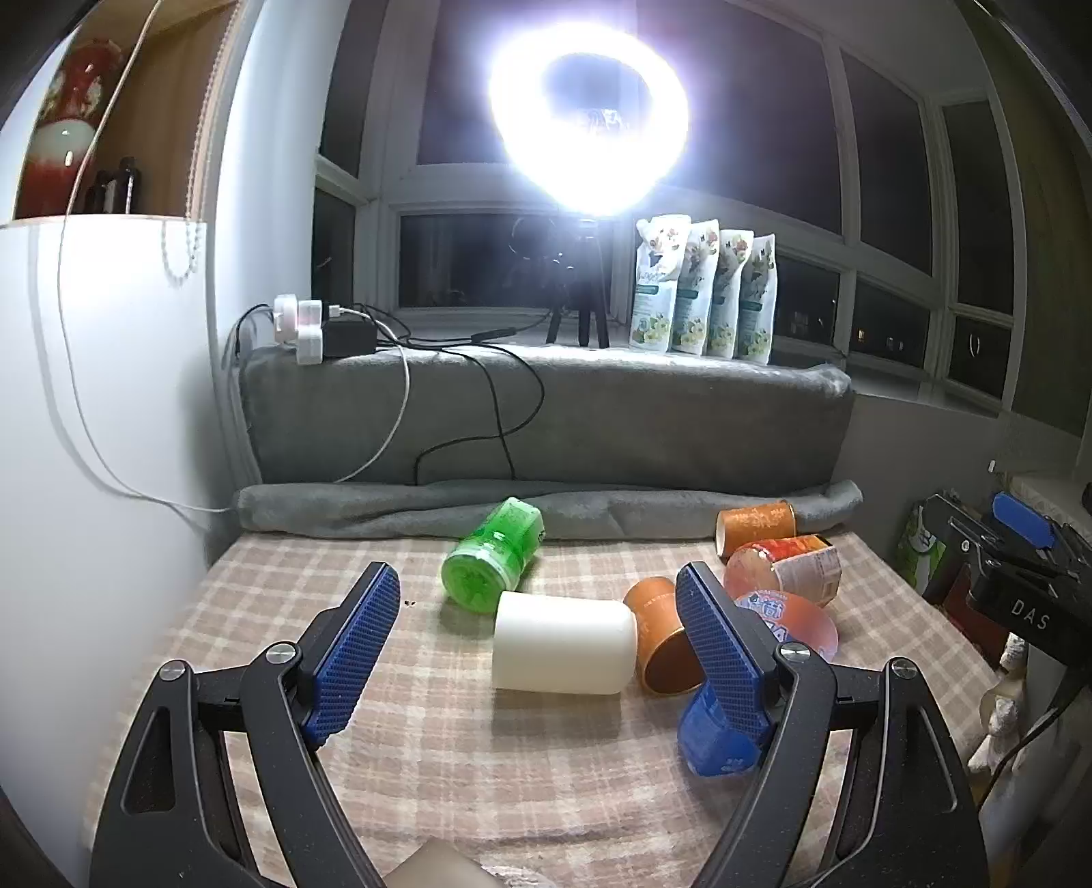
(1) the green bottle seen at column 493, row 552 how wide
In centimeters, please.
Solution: 5.9 cm.
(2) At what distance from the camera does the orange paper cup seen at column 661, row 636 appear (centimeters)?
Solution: 26.4 cm.
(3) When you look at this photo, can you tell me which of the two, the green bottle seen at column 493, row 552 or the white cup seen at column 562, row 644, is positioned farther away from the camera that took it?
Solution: The green bottle.
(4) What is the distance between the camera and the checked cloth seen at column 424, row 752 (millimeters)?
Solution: 221 mm.
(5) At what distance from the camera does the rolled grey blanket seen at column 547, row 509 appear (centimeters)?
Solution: 46.2 cm.
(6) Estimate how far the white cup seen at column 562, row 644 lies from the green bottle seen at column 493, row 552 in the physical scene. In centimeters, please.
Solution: 11.5 cm.
